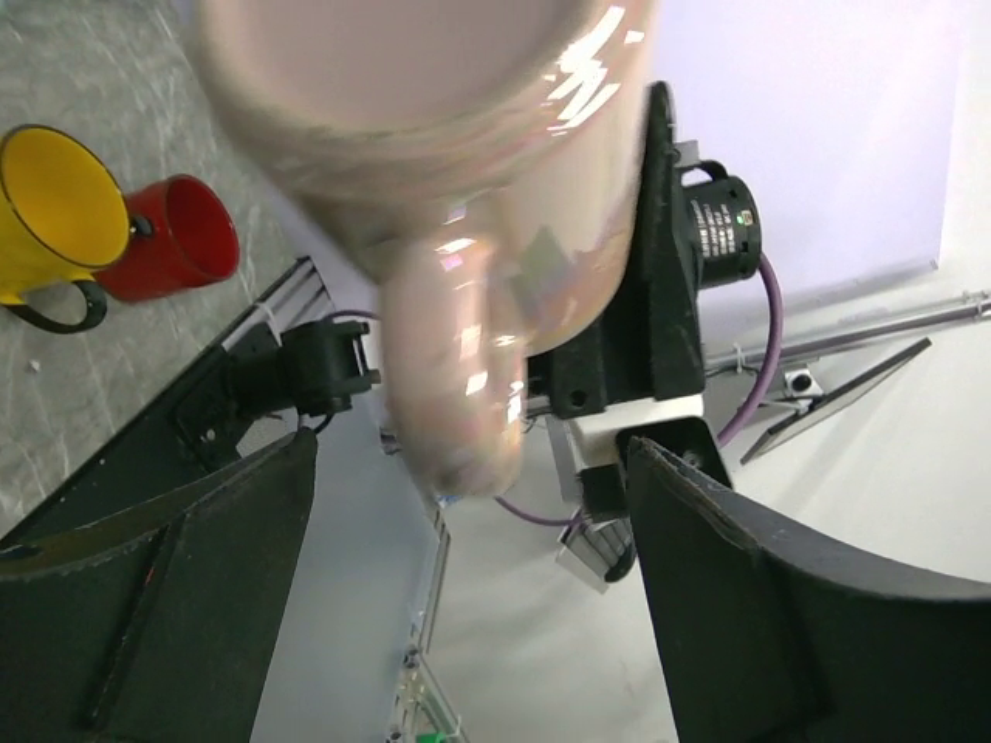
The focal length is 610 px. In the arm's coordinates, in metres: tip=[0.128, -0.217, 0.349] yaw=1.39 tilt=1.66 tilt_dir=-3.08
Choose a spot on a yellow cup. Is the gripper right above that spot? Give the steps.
Yellow cup: pixel (54, 202)
Spot straight below the gripper: left of the image
Offset right in the image ≈ -0.061 m, ignoring height (the point only appears right of the landing spot because of the viewpoint)
Offset up in the image ≈ 0.278 m
Image right, in the arm's axes = (cos(yaw), sin(yaw)) = (cos(1.39), sin(1.39)) = (0.180, 0.984)
Image up, in the arm's axes = (-sin(yaw), cos(yaw)) = (-0.984, 0.180)
Move = offset right × image right + offset up × image up = -0.061 × (0.180, 0.984) + 0.278 × (-0.984, 0.180) = (-0.285, -0.010) m
Goal = tip + move = (0.128, -0.217) + (-0.285, -0.010) = (-0.157, -0.227) m
Length of the move = √((-0.285)² + (-0.010)²) = 0.285 m
Lined up (within 0.02 m)? 0.285 ≥ 0.02, so no
